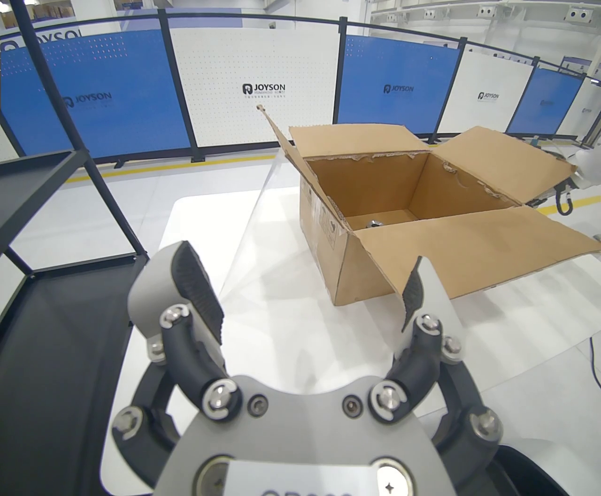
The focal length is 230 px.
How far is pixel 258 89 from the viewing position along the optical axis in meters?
2.07

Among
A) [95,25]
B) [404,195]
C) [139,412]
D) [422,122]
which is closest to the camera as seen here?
[139,412]

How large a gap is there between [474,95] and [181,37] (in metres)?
3.31

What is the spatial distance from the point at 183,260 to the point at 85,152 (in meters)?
0.66

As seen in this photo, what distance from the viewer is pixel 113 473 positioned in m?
0.21

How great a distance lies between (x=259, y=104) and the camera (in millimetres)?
2159

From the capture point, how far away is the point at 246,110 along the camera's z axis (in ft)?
7.10

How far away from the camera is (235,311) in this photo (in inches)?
14.37

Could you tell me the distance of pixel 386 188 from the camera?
0.53 meters

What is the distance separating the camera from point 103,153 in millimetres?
2047

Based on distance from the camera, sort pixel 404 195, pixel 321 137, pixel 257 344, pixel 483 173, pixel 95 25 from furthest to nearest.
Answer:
pixel 95 25 > pixel 404 195 > pixel 321 137 > pixel 483 173 > pixel 257 344

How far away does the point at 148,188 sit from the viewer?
1914 mm

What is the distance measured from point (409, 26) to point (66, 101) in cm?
364.2

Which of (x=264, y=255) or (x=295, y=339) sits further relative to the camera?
(x=264, y=255)

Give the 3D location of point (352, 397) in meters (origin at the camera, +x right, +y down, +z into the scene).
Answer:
(0.013, 0.041, 0.061)

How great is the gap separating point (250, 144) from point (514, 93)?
11.918ft

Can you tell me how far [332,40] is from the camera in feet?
6.48

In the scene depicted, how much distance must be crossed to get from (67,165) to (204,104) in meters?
2.02

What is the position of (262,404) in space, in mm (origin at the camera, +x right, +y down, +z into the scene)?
(-12, 45, 63)

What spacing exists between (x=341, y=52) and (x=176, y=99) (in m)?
1.59

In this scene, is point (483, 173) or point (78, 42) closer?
point (483, 173)

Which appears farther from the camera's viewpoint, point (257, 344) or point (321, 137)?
point (321, 137)

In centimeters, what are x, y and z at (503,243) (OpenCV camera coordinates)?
(22.5, -0.6, 24.4)
